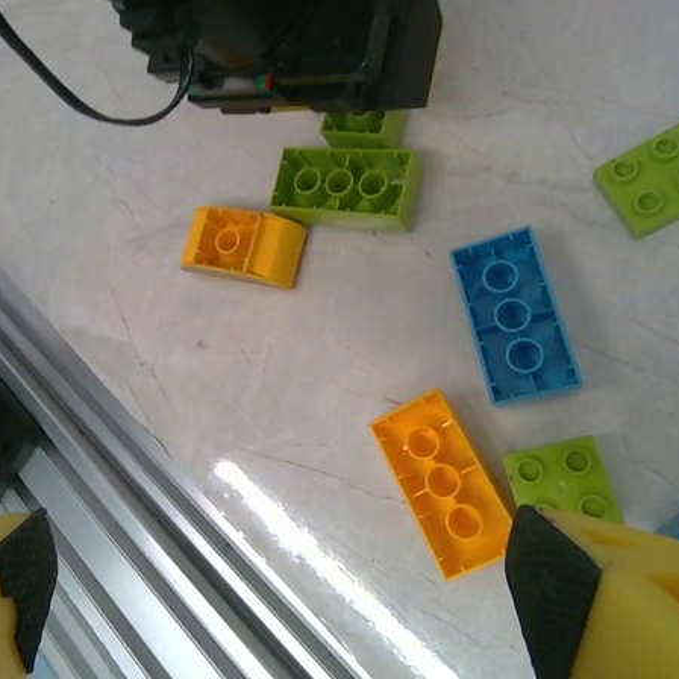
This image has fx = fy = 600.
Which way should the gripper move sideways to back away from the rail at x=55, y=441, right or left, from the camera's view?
right
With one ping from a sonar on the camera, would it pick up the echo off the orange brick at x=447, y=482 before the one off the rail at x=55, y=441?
yes
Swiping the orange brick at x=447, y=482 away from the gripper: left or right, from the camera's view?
right
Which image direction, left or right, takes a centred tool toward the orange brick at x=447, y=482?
right
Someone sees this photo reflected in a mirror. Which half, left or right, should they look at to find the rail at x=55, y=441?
right
